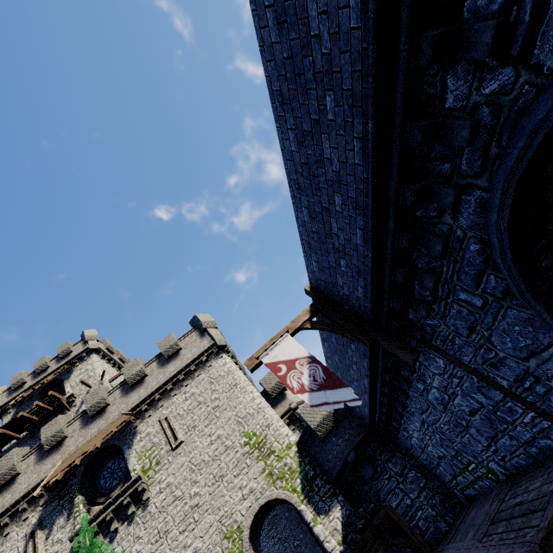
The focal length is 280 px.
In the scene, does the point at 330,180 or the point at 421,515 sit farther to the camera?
the point at 421,515

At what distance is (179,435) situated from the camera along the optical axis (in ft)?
57.1

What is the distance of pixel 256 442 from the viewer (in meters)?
16.2

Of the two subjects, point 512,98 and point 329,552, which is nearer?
point 512,98

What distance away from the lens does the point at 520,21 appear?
2.91 metres

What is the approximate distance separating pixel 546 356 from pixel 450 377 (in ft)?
9.01

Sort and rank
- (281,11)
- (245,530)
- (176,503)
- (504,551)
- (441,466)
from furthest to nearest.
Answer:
(176,503) → (245,530) → (441,466) → (504,551) → (281,11)

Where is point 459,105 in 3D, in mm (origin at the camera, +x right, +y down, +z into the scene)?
(2479, -2314, 3750)

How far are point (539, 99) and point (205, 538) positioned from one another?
19.5 meters

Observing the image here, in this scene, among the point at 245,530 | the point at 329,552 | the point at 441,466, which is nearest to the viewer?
the point at 441,466

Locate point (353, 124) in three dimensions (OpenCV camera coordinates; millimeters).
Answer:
(1284, -2517, 4590)

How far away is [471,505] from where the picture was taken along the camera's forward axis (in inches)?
406

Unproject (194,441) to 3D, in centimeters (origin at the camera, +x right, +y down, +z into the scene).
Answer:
(-504, 1021, 1706)

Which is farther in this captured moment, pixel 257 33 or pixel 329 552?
pixel 329 552

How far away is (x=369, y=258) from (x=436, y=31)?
3.86m

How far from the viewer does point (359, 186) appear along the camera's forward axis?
17.3 feet

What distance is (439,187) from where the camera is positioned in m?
4.49

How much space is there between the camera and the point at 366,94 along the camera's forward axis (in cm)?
412

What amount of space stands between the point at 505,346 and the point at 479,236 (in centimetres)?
255

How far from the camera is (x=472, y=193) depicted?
428 cm

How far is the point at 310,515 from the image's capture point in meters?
13.2

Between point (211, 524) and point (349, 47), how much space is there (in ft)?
63.4

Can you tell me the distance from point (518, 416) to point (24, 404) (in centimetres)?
4021
